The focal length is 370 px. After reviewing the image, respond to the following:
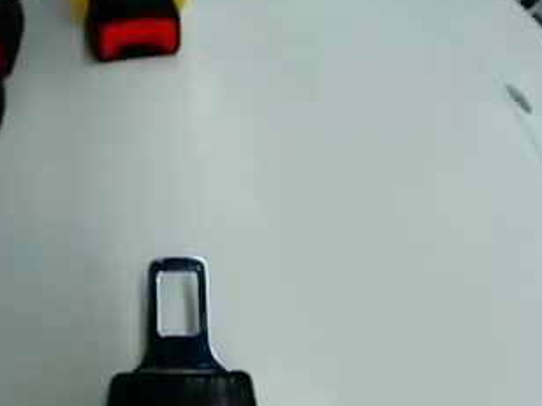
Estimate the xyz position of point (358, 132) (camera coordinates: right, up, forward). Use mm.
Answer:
(53, 43, 217)

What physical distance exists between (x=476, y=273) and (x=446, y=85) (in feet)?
0.561

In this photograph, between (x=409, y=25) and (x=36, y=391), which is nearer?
(x=36, y=391)

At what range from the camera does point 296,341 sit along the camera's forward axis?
0.145 meters

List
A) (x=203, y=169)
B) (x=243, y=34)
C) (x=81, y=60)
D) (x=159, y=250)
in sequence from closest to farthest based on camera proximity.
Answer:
(x=159, y=250)
(x=203, y=169)
(x=81, y=60)
(x=243, y=34)

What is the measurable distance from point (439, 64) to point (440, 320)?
0.241 m

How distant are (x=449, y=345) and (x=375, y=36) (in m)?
0.245

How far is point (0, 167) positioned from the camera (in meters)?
0.148

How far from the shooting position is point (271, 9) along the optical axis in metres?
0.271

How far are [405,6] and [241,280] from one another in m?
0.378

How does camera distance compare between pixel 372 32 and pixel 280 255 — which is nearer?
pixel 280 255

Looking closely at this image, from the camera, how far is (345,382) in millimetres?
142

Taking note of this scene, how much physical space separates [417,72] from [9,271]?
0.312 meters

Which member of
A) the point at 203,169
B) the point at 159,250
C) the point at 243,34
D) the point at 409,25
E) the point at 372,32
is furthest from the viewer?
the point at 409,25

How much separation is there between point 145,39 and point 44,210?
108 millimetres

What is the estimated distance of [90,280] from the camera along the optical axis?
0.439 feet

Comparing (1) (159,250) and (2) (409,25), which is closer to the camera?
(1) (159,250)

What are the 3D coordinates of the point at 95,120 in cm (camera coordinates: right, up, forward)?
(-8.7, 4.6, 17.5)

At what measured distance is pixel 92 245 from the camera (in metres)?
0.141

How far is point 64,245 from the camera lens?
0.452ft

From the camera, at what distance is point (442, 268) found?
186 millimetres

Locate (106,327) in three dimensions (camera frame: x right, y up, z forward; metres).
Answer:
(-0.062, -0.047, 0.126)

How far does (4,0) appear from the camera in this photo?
216 mm
